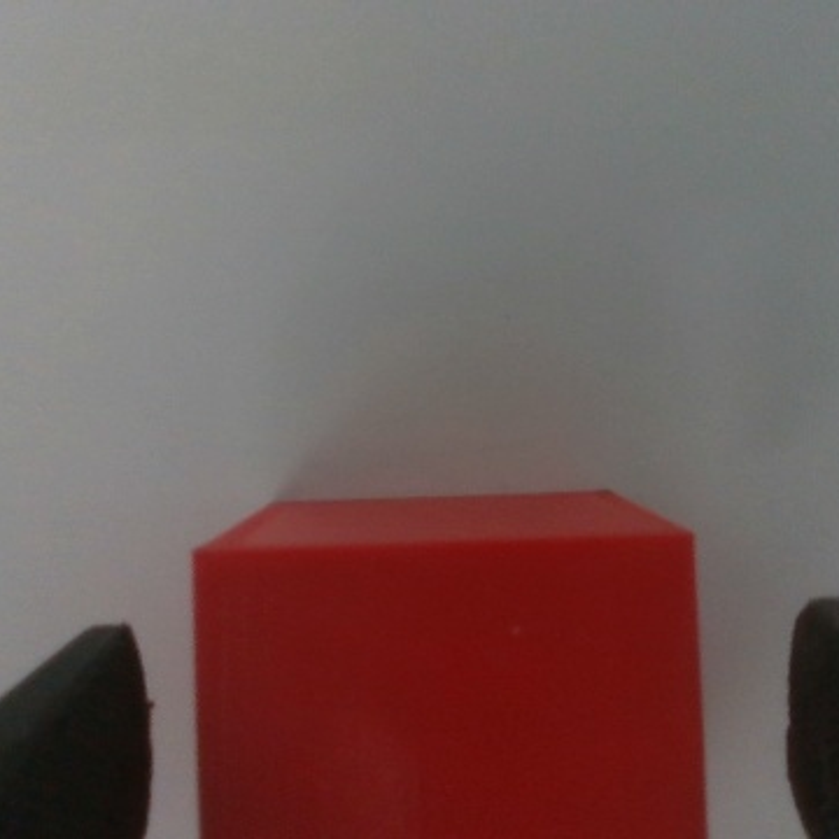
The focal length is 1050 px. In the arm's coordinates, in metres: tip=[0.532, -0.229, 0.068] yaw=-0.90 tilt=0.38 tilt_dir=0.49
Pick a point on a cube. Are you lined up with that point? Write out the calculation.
Cube: pixel (446, 665)
Where the gripper would land: (475, 683)
Error right in the image ≈ -0.004 m
Error up in the image ≈ 0.002 m
Image right, in the arm's axes = (cos(yaw), sin(yaw)) = (cos(-0.90), sin(-0.90)) = (0.622, -0.783)
Image up, in the arm's axes = (-sin(yaw), cos(yaw)) = (0.783, 0.622)
Move = error right × image right + error up × image up = -0.004 × (0.622, -0.783) + 0.002 × (0.783, 0.622) = (-0.001, 0.004) m
Goal = tip + move = (0.532, -0.229) + (-0.001, 0.004) = (0.531, -0.225) m
Distance to move = √((-0.001)² + 0.004²) = 0.004 m
Lined up (within 0.02 m)? 0.004 < 0.02, so yes
